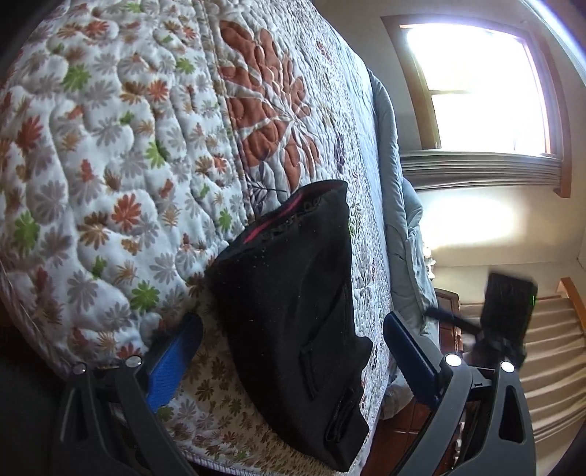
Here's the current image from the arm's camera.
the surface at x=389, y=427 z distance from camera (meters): 0.933
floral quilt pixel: x=110, y=176
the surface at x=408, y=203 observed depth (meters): 1.266
